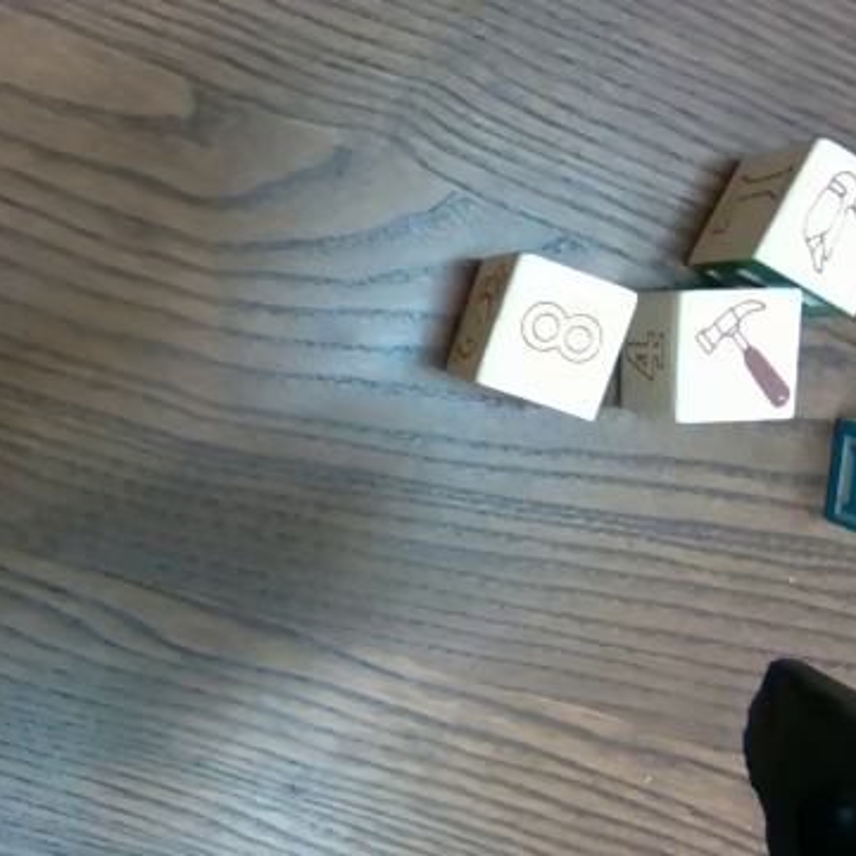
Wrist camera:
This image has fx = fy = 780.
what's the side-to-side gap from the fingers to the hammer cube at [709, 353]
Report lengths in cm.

8.5cm to the right

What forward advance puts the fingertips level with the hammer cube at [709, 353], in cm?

9.3cm

